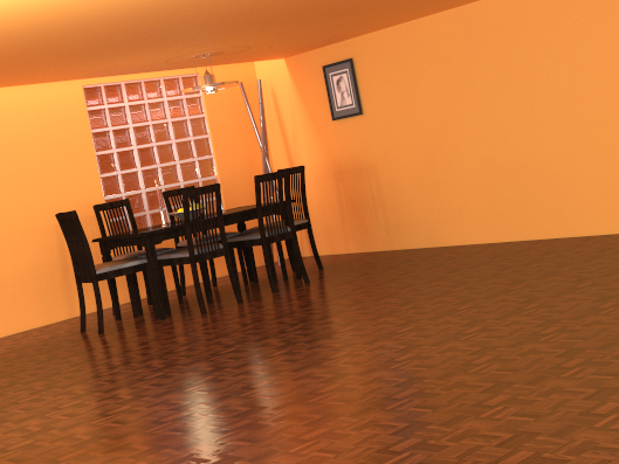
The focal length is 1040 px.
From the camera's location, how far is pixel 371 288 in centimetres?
639

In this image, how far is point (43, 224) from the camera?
7.85 m

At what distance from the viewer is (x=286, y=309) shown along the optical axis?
623cm

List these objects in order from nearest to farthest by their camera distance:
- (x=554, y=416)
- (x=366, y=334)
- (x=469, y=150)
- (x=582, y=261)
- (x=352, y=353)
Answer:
(x=554, y=416)
(x=352, y=353)
(x=366, y=334)
(x=582, y=261)
(x=469, y=150)

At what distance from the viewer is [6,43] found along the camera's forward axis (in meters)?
5.35

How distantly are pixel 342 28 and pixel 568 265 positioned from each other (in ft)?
8.52

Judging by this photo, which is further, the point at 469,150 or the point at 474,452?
the point at 469,150

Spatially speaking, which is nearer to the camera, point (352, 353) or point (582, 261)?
point (352, 353)

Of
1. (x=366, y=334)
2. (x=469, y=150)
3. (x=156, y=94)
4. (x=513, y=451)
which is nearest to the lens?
(x=513, y=451)

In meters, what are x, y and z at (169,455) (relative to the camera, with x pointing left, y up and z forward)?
(0.45, -0.73, 3.50)

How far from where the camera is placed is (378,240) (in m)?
8.36

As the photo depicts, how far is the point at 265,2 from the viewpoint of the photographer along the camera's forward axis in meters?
5.48

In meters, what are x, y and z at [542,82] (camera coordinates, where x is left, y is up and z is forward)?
(-1.56, 1.00, 6.82)

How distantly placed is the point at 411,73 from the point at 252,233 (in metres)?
1.75

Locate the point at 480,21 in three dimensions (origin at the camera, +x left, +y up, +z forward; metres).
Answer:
(-1.19, 1.47, 7.12)

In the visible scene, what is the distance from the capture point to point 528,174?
7.07 metres

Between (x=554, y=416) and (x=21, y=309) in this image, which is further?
(x=21, y=309)

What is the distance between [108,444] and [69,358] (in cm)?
229

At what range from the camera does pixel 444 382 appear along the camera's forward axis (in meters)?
3.69

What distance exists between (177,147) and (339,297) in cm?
289

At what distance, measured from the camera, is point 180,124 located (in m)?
8.66

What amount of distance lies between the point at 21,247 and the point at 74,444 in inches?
160

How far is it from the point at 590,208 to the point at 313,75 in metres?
2.83
